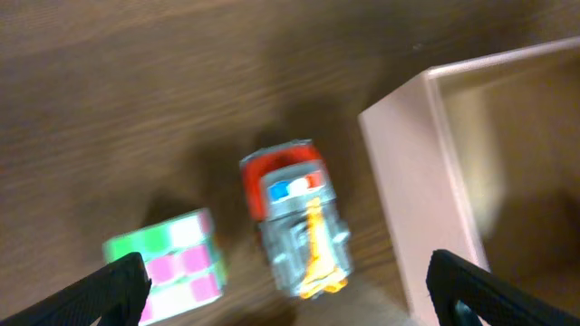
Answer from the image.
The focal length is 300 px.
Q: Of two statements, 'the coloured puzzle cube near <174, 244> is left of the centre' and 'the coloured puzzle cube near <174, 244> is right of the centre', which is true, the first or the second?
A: the first
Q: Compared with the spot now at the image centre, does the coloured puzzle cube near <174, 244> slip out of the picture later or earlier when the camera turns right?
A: earlier
